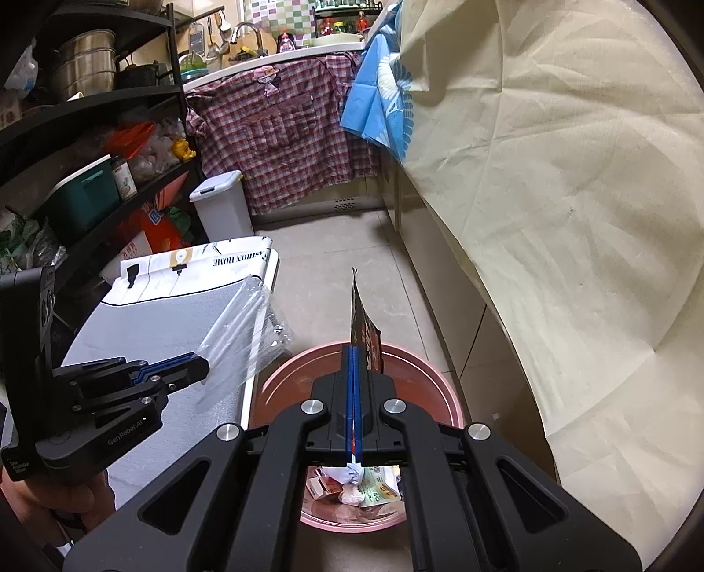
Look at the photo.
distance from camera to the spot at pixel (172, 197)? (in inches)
34.2 inches

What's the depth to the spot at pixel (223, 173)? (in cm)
105.8 centimeters

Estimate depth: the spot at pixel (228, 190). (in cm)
92.7 centimeters

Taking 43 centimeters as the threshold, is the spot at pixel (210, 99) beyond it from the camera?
yes

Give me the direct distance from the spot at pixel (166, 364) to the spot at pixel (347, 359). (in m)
0.137 meters

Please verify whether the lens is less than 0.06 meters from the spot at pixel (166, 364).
no

